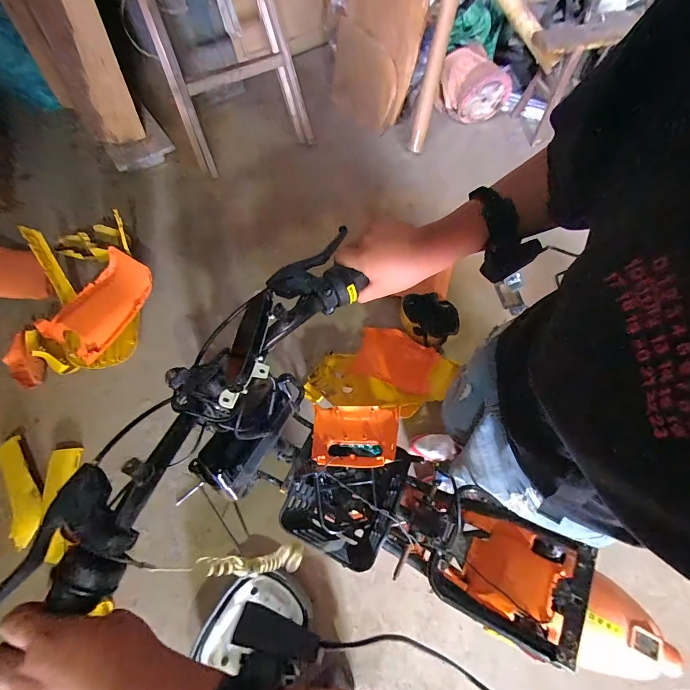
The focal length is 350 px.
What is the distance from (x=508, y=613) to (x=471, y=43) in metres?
2.676

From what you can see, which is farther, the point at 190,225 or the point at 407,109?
the point at 407,109

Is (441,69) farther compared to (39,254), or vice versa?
(441,69)

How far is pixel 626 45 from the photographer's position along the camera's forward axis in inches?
11.66

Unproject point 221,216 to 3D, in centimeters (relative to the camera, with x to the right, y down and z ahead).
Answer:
(-60.4, -62.8, 169.8)

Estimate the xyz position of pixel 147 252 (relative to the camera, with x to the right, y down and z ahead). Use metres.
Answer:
(-0.970, -0.454, 1.704)

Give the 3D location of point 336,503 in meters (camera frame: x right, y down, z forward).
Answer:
(-0.023, 0.448, 0.984)

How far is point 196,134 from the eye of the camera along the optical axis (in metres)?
2.043

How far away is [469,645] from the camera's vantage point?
3.383 ft

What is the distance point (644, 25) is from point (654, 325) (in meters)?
0.259

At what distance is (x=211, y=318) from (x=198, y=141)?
1.222 m

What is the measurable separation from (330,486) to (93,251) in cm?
164.6

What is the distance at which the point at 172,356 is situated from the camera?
154.1 cm

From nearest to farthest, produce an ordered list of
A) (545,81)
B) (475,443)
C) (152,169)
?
1. (475,443)
2. (545,81)
3. (152,169)

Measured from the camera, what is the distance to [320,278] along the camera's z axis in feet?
1.456

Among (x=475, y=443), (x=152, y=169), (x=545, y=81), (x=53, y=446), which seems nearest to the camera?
(x=475, y=443)

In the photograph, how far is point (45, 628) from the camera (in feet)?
0.888

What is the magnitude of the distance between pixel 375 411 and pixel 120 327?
4.051ft

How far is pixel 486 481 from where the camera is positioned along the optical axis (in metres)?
0.684

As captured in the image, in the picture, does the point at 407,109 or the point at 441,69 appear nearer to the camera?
the point at 441,69

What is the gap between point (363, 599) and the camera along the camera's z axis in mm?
1149

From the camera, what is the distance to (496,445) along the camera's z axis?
63.8cm

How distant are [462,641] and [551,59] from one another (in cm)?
262.2
